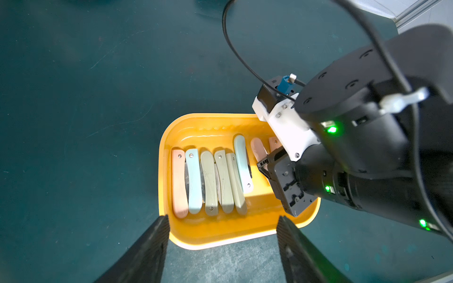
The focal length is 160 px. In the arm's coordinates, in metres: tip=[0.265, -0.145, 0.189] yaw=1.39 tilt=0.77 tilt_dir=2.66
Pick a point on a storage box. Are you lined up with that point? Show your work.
Storage box: at (205, 132)
Going straight down, the gripper lands at: (195, 200)
Gap right in the picture ≈ 0.013 m
Gap up in the picture ≈ 0.104 m
Picture right, in the arm's axes = (cos(yaw), sin(yaw)) = (cos(1.39), sin(1.39)) = (0.180, 0.984)
Picture up, in the arm's axes = (-sin(yaw), cos(yaw)) = (-0.984, 0.180)
Move = gap right * picture right + gap up * picture up = 0.013 * (0.180, 0.984) + 0.104 * (-0.984, 0.180) = (-0.100, 0.032) m
New position = tip + move = (0.265, -0.145) + (-0.100, 0.032) = (0.165, -0.113) m
Distance to move = sqrt((-0.100)^2 + 0.032^2) = 0.105 m
Lined up (within 0.02 m)? 0.105 >= 0.02, so no
